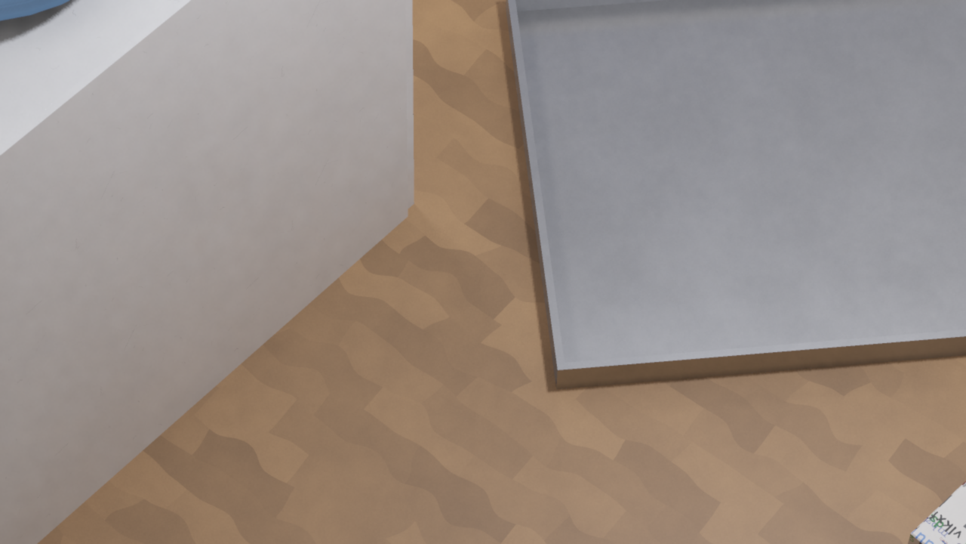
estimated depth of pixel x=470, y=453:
1.9 m.
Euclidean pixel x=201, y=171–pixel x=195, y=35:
0.1 m.
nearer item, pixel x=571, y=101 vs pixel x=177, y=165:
Pixel x=177, y=165.
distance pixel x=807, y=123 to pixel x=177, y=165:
0.5 m.
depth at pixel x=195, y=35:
1.6 m.
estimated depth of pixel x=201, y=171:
1.7 m.
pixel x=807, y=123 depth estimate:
2.0 m.
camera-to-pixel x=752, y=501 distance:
1.8 m.
